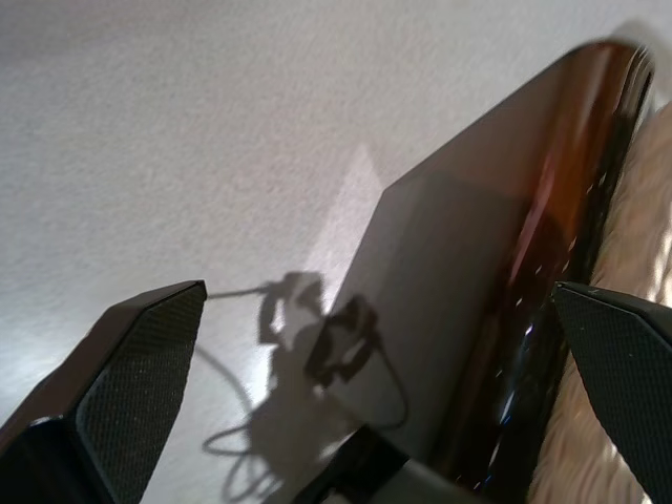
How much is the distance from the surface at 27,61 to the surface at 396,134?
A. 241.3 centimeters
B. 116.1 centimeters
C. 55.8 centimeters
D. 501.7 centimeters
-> C
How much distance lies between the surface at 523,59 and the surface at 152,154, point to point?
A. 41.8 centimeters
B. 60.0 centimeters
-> B
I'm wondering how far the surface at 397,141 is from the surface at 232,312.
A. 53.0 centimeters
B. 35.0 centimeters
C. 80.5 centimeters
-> B
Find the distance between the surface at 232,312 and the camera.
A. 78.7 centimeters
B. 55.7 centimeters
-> B
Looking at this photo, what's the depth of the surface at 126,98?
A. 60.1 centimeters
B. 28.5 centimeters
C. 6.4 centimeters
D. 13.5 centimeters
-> A
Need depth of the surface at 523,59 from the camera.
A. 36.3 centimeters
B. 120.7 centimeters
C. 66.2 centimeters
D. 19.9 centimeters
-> C
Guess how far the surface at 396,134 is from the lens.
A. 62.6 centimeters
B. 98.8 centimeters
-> A
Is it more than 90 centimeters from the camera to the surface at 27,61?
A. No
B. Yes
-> A
